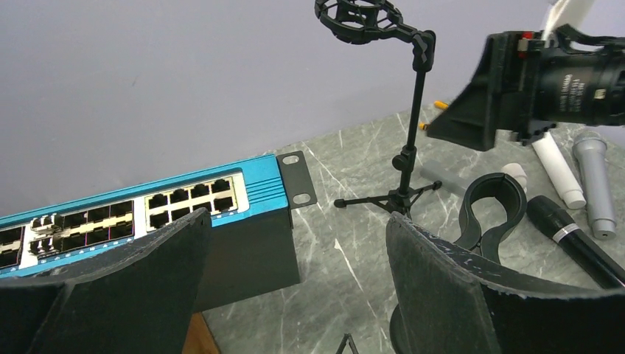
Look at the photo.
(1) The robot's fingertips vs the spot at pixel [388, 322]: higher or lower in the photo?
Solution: Higher
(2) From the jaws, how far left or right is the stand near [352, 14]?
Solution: Right by 4.7 centimetres
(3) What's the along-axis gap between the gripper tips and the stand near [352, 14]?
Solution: 26.8 centimetres
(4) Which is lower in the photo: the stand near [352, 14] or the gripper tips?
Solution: The gripper tips
